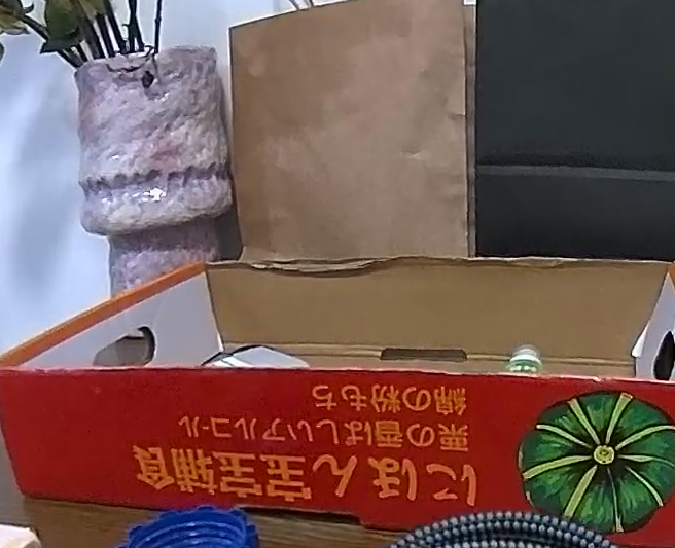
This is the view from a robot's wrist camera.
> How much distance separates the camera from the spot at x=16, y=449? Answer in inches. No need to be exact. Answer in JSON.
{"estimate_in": 14}
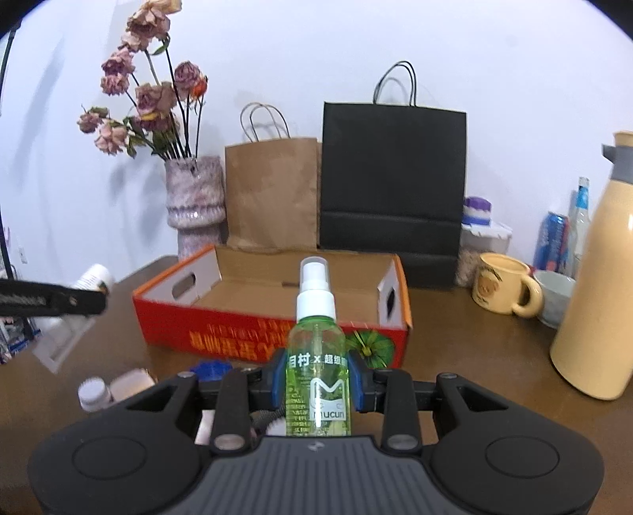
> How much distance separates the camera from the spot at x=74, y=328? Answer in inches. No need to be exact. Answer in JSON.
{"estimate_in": 6}
